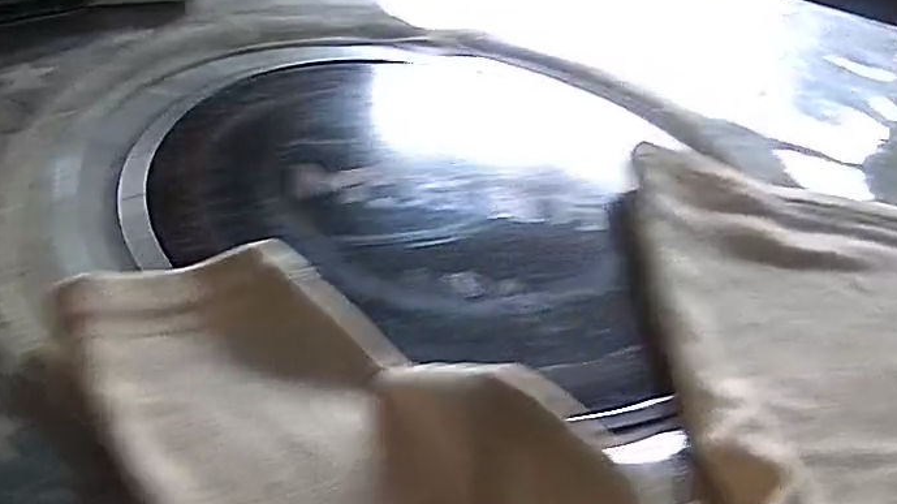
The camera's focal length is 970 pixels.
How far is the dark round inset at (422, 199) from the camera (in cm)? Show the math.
Actual span ≈ 18.1 cm
Edge pixels: (170, 125), (629, 260)
Span in the image = sqrt((629 - 170)^2 + (260 - 125)^2) = 478 px
Distance = focal length * actual span / span in the image = 970 * 18.1 / 478 = 36.7 cm
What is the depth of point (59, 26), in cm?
41.6
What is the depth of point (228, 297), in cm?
27.2
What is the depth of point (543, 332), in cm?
30.1
